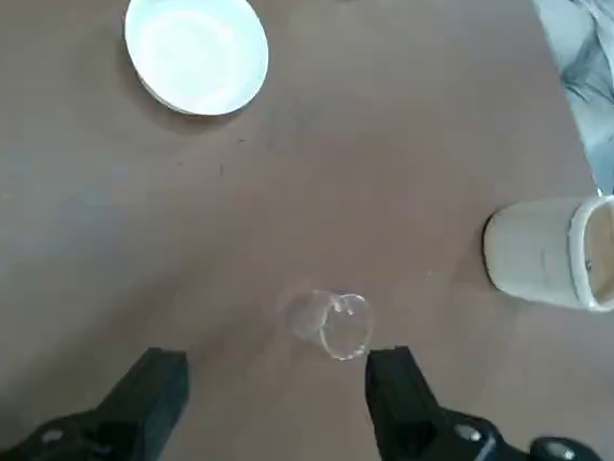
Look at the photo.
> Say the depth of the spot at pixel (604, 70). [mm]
Approx. 1066mm
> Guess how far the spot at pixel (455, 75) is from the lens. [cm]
Approx. 55.9cm
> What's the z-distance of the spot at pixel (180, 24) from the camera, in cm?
Approx. 35.4cm
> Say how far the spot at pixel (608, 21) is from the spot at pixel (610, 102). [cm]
Approx. 20.5cm
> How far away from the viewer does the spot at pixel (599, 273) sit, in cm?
Approx. 53.3cm
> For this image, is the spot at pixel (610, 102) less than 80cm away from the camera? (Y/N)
N
